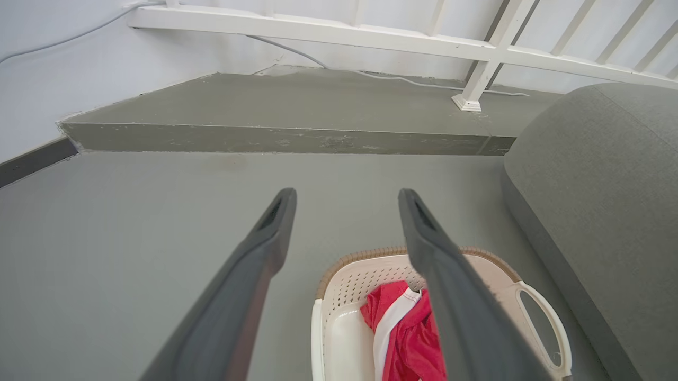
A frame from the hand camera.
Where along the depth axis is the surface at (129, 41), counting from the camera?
50.5 centimetres.
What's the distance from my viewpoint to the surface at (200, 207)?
49.7 centimetres.
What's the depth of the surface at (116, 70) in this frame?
51.6 centimetres.
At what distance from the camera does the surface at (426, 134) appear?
65.2 centimetres.
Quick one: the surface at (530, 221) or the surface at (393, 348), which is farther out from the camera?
The surface at (530, 221).
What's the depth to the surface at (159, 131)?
53.7 centimetres.
